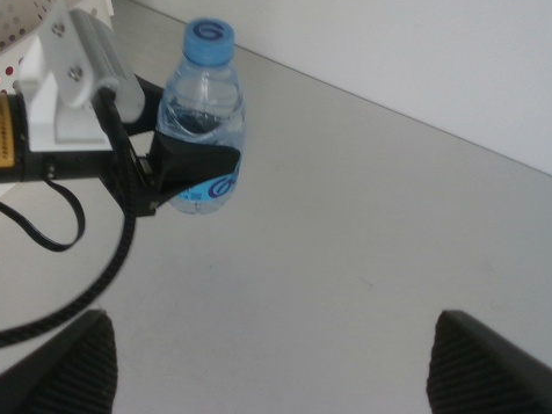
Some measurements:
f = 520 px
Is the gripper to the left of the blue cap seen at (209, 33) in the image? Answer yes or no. no
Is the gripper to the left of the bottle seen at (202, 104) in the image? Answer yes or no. no
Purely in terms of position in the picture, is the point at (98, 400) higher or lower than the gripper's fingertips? lower
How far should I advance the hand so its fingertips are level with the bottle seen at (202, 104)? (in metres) 0.225 metres
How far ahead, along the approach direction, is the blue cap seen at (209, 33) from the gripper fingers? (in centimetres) 22.9 centimetres
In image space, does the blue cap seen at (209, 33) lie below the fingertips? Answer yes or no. no
